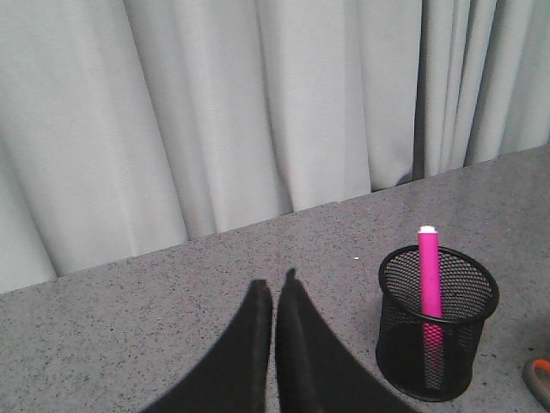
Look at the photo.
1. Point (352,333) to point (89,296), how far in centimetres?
29.2 centimeters
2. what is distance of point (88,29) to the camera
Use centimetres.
38.6 centimeters
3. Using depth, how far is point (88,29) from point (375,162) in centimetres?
44.9 centimeters
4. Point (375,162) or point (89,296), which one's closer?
point (89,296)
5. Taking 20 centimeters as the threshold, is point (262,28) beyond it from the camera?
yep
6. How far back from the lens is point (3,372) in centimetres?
39.6 centimeters
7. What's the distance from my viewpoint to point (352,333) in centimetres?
41.7 centimeters
